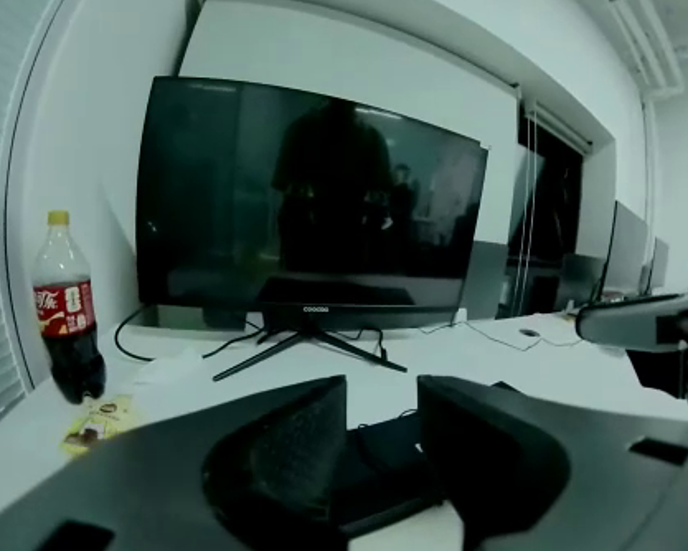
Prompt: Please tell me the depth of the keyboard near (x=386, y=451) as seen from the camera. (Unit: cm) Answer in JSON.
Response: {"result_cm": 24.7}

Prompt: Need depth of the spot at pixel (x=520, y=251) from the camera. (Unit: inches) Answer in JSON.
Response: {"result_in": 40.8}

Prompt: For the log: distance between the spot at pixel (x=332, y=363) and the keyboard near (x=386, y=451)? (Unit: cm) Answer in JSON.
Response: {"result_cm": 23.3}

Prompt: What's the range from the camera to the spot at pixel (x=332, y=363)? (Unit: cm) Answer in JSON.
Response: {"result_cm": 46.9}

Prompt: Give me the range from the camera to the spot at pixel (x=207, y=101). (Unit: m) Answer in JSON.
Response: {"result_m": 0.313}

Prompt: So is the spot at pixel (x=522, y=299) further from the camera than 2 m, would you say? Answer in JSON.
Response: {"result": false}

